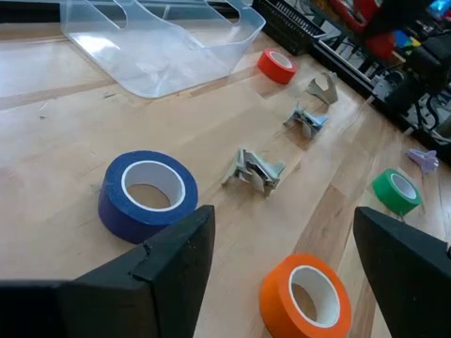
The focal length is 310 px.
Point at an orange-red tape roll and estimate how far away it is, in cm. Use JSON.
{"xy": [303, 270], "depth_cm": 22.8}
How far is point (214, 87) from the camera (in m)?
0.384
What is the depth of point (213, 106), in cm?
35.4
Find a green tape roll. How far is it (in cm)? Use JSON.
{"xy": [396, 192], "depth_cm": 39.1}
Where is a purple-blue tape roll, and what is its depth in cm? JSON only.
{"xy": [135, 221], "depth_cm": 18.4}
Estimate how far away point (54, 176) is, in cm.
19.9
